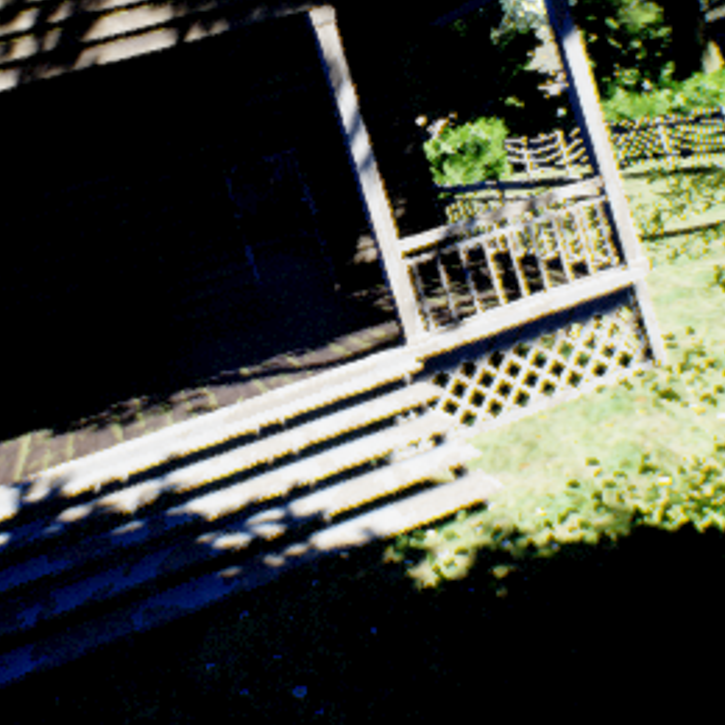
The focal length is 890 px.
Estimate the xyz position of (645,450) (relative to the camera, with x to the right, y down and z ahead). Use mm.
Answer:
(2308, 648, 8073)

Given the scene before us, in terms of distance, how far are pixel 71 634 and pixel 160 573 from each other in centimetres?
79

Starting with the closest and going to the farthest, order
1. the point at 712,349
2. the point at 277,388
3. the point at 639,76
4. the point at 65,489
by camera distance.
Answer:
the point at 65,489
the point at 277,388
the point at 712,349
the point at 639,76

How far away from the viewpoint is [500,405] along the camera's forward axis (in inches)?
395

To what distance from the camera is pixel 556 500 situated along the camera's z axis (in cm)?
764

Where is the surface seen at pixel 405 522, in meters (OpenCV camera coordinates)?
(0.30, 1.19, 7.53)

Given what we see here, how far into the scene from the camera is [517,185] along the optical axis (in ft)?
36.8

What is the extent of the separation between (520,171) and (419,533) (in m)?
25.7

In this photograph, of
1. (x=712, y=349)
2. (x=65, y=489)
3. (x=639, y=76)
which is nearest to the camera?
(x=65, y=489)

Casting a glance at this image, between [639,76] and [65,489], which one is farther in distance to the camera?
[639,76]

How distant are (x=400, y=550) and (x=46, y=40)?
17.4 feet

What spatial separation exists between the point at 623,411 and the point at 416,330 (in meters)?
2.04

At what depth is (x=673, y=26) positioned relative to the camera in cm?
4259

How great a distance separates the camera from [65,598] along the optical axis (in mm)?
7346

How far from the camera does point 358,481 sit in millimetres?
8038

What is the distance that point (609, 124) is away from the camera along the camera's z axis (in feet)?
83.8

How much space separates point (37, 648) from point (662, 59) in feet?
207

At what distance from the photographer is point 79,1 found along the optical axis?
7.48 m

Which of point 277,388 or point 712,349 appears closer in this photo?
point 277,388

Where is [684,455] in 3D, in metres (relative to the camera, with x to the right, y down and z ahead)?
(2.53, 0.66, 7.80)

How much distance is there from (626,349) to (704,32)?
126 ft

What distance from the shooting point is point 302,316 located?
12.5 meters
